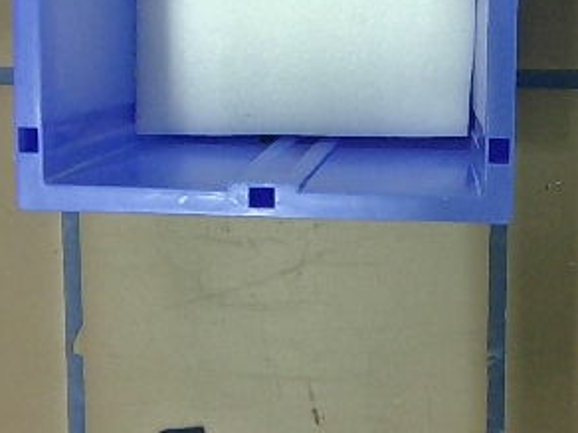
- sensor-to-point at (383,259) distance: 0.514 metres
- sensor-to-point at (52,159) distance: 0.396 metres
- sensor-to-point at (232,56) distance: 0.465 metres
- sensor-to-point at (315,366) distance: 0.535 metres
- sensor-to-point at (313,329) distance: 0.530 metres
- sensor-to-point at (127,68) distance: 0.466 metres
